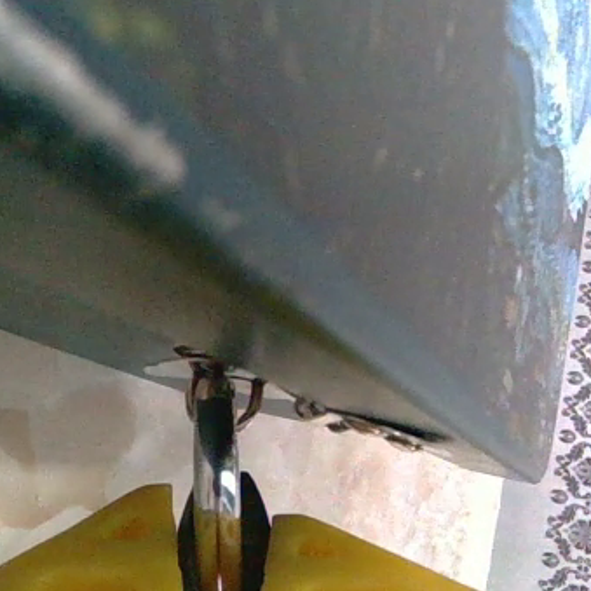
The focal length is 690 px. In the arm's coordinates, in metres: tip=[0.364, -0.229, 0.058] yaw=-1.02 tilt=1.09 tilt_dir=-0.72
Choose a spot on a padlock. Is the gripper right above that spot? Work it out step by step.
Padlock: pixel (217, 471)
Where the gripper would land: (3, 475)
Error right in the picture ≈ -0.008 m, ignoring height (the point only appears right of the landing spot because of the viewpoint)
Error up in the picture ≈ 0.014 m
Picture right, in the arm's axes = (cos(yaw), sin(yaw)) = (cos(-1.02), sin(-1.02)) = (0.523, -0.852)
Picture up, in the arm's axes = (-sin(yaw), cos(yaw)) = (0.852, 0.523)
Move = error right * picture right + error up * picture up = -0.008 * (0.523, -0.852) + 0.014 * (0.852, 0.523) = (0.008, 0.014) m
New position = tip + move = (0.364, -0.229) + (0.008, 0.014) = (0.372, -0.215) m
Distance to move = sqrt(0.008^2 + 0.014^2) = 0.016 m
Lined up (within 0.02 m)? 0.016 < 0.02, so yes
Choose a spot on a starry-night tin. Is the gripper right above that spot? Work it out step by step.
Starry-night tin: pixel (373, 131)
Where the gripper would land: (3, 475)
Error right in the picture ≈ -0.015 m, ignoring height (the point only appears right of the landing spot because of the viewpoint)
Error up in the picture ≈ 0.054 m
Picture right, in the arm's axes = (cos(yaw), sin(yaw)) = (cos(-1.02), sin(-1.02)) = (0.523, -0.852)
Picture up, in the arm's axes = (-sin(yaw), cos(yaw)) = (0.852, 0.523)
Move = error right * picture right + error up * picture up = -0.015 * (0.523, -0.852) + 0.054 * (0.852, 0.523) = (0.038, 0.041) m
New position = tip + move = (0.364, -0.229) + (0.038, 0.041) = (0.402, -0.188) m
Distance to move = sqrt(0.038^2 + 0.041^2) = 0.056 m
Lined up (within 0.02 m)? 0.056 >= 0.02, so no
